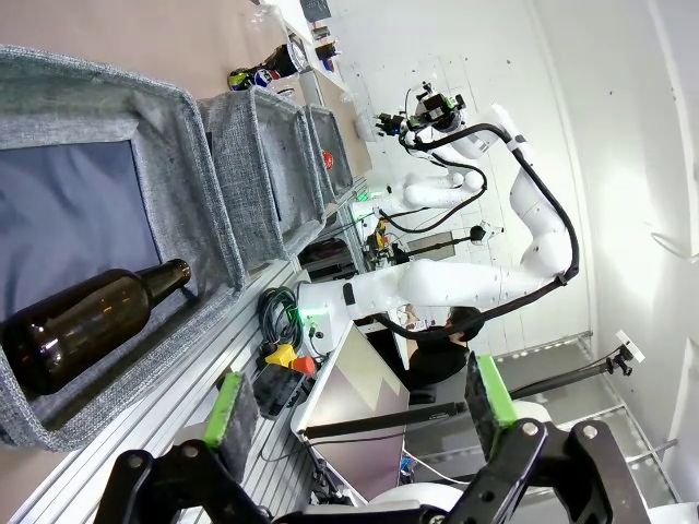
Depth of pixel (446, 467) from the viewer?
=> Its depth is about 9.4 ft.
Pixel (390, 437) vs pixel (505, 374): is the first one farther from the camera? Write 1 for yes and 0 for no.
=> 0
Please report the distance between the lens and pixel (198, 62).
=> Around 1.7 ft.
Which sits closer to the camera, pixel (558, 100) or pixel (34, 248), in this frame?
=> Looks like pixel (34, 248).
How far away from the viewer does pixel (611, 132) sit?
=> About 7.2 ft from the camera.
